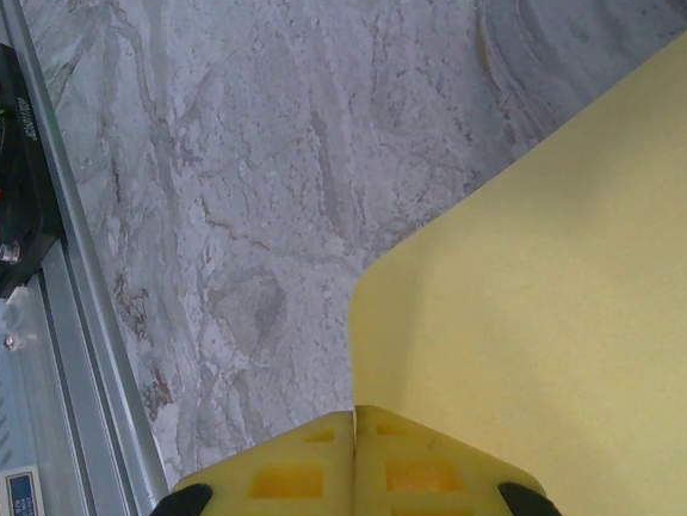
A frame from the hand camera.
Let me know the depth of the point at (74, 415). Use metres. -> 0.225 metres
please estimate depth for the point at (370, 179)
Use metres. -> 0.140 metres
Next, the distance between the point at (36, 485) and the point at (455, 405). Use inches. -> 8.9 inches
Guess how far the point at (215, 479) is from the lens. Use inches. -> 2.6 inches
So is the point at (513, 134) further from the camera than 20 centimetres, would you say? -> No
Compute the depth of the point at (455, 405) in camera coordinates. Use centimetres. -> 10.6 centimetres
